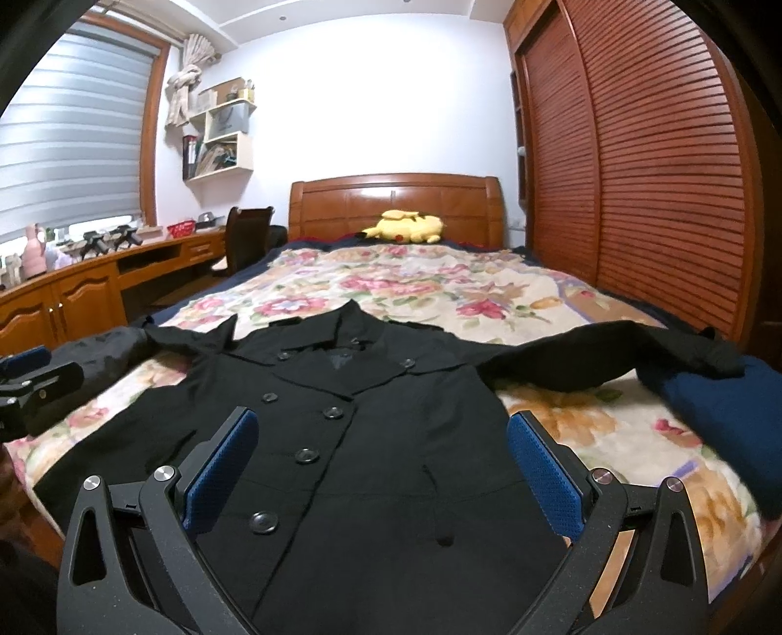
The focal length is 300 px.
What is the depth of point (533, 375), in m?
0.375
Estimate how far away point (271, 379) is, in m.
0.443
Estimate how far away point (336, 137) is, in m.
1.865
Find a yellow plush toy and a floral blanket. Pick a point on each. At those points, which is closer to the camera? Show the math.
Yellow plush toy: at (397, 225), depth ≈ 173.9 cm
Floral blanket: at (492, 296), depth ≈ 84.3 cm
Depths: 84.3 < 173.9
Closer: floral blanket
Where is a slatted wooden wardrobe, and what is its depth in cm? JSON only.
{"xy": [625, 190], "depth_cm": 66.6}
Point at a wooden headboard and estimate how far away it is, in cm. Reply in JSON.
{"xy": [330, 208], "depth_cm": 195.4}
